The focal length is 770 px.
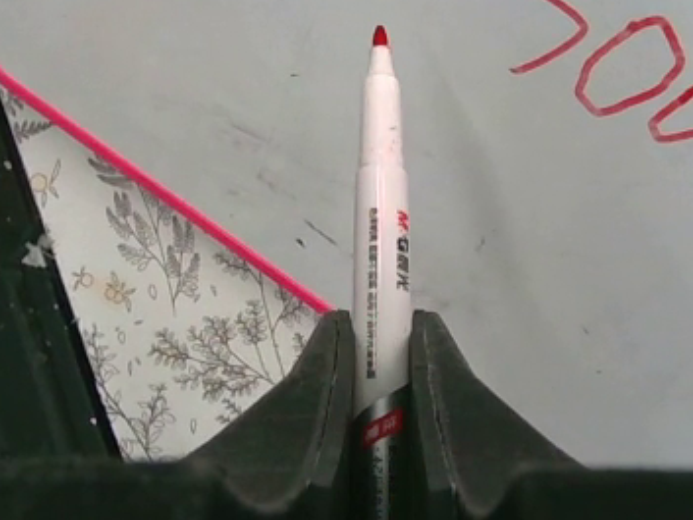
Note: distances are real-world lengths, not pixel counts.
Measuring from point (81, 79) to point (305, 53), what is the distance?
10.6 centimetres

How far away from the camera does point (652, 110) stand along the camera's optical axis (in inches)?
8.23

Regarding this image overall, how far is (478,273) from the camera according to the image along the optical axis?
26.4 centimetres

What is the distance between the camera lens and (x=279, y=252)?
0.310 metres

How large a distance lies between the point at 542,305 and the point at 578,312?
0.039ft

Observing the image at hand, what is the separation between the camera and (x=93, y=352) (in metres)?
0.345

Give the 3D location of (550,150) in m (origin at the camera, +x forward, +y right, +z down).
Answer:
(0.228, 0.062, -0.033)

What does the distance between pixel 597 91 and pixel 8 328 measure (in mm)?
273

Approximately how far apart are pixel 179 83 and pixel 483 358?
0.151m

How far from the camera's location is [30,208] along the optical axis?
361mm

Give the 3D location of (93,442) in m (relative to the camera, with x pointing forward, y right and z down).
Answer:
(0.341, -0.108, 0.078)

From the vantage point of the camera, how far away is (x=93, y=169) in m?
0.358

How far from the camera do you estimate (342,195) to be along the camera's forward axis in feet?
0.913

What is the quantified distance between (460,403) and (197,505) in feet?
0.214

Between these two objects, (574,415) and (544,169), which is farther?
(574,415)

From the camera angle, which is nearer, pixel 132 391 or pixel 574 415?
pixel 574 415

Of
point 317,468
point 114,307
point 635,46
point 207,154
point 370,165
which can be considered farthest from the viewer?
point 114,307

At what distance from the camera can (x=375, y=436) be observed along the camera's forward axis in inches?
4.53

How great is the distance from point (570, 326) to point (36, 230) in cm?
24.2

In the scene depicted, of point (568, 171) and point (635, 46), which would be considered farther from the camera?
point (568, 171)

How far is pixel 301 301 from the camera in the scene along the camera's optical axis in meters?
0.338

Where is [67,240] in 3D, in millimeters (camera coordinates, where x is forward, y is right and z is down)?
(354, -125, -9)

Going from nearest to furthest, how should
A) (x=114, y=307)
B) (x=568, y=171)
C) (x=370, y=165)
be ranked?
(x=370, y=165)
(x=568, y=171)
(x=114, y=307)
